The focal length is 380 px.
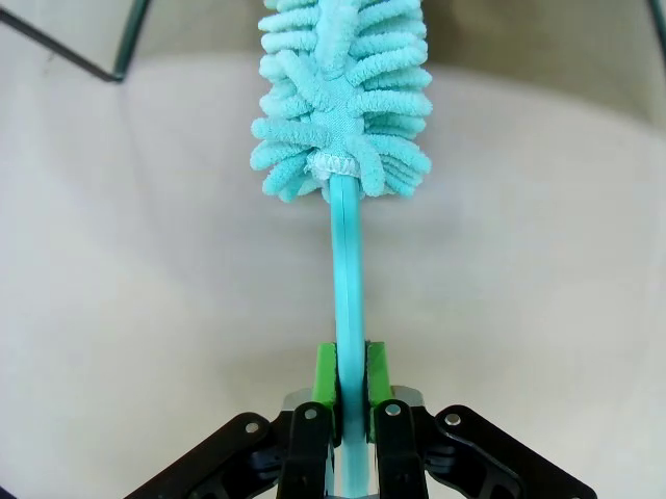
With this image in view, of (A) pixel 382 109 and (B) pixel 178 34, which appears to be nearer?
(A) pixel 382 109

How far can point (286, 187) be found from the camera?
5.43 inches

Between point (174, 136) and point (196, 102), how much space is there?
24mm

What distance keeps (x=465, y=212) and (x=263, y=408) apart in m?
0.158

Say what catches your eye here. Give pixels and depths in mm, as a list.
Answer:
- teal duster [342, 104]: 125 mm

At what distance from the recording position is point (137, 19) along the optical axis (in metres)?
0.199

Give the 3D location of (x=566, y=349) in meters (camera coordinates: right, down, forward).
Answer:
(0.137, 0.056, 0.194)

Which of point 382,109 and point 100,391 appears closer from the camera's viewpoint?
point 382,109

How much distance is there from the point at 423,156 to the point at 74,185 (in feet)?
0.717

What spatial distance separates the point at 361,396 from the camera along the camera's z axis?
12.5 cm

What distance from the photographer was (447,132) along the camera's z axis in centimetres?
19.4

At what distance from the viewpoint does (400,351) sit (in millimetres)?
199

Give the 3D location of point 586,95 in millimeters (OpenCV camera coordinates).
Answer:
(157, -102, 188)

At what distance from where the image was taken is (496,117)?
0.630 ft

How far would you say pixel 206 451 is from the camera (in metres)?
0.090

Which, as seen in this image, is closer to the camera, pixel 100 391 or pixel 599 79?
pixel 599 79

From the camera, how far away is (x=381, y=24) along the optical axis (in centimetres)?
12.6

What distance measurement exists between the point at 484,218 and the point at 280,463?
0.517 ft
